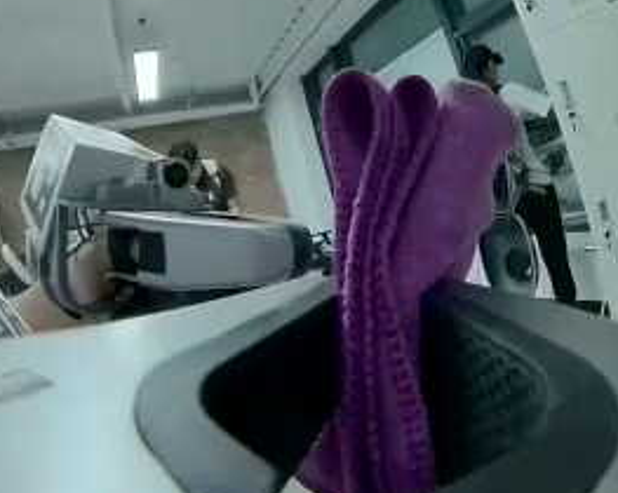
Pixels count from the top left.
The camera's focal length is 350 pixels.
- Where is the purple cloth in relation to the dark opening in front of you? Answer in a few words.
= Partly inside it, sticking up
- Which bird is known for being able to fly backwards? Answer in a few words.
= The hummingbird
- Could you tell me how far apart the spot at <339, 113> and the purple knitted cloth seen at <400, 179> really are? In cm, please.
= 3
- am i right that the purple knitted cloth seen at <400, 179> is further from camera than the spot at <238, 66>
= no
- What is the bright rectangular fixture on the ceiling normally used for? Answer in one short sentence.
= It is used to light up the room.
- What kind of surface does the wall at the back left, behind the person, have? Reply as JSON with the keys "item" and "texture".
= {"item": "back wall", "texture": "brick"}
- Camera-to-spot at <283, 118> range? In cm, please.
= 476
